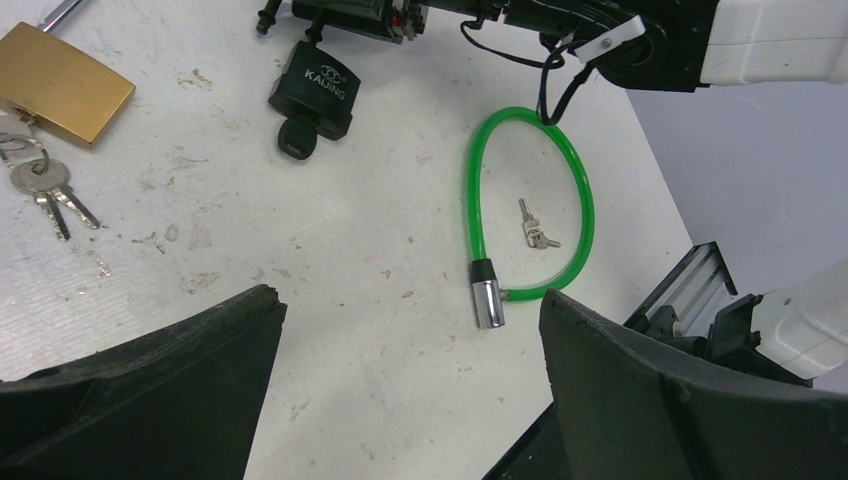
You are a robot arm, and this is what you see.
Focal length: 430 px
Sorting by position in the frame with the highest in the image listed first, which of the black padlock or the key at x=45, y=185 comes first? The black padlock
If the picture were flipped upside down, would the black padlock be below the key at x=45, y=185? Yes
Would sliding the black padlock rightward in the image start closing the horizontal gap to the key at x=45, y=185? No
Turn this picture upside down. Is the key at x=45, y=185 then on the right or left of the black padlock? Right
